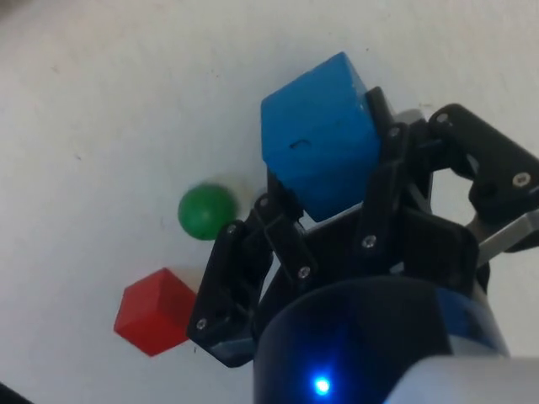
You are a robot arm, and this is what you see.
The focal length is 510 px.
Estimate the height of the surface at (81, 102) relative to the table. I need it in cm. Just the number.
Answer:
0.0
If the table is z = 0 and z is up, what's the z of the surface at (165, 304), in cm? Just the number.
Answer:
3.7
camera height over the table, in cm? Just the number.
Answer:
32.5
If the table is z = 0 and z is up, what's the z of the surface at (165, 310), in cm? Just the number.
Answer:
4.3
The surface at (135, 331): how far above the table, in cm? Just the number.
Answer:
5.1
